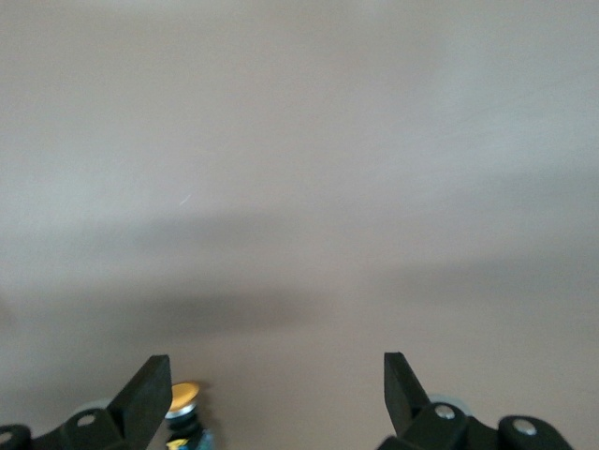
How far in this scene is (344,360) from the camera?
361 mm

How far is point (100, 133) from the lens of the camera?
0.348m

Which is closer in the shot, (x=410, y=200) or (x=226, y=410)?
(x=410, y=200)

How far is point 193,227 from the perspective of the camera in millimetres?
357

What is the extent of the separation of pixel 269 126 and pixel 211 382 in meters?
0.263

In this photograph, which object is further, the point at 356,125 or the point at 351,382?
the point at 351,382

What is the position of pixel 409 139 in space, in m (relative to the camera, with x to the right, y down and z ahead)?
(0.100, -0.081, 0.337)

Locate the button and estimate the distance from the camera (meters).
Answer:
(184, 412), 0.337 meters

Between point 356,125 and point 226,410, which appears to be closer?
point 356,125

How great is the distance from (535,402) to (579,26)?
0.352 meters

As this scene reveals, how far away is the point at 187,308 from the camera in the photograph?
364mm

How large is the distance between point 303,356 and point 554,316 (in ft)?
0.807

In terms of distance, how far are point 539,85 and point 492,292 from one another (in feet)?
0.641

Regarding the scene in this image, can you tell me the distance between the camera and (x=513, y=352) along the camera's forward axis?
1.151 feet

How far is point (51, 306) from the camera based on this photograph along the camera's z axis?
369 mm

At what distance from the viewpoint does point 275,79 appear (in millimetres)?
339

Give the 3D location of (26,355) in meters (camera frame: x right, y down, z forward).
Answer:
(-0.287, 0.135, 0.374)

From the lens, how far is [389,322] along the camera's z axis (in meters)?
0.355
